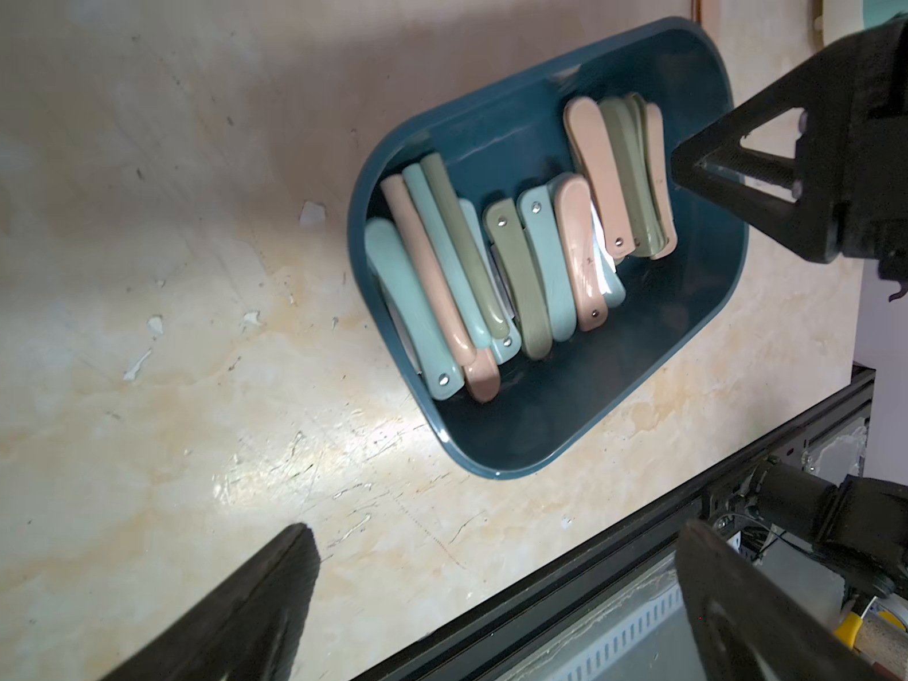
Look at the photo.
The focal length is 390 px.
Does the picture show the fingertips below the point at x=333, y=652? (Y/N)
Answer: N
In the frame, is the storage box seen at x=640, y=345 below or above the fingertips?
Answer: above
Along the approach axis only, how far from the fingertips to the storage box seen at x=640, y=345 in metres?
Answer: ~0.157m
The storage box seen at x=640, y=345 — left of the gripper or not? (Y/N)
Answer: N
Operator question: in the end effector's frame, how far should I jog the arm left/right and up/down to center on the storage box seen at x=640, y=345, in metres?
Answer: 0.097m right; 0.030m down
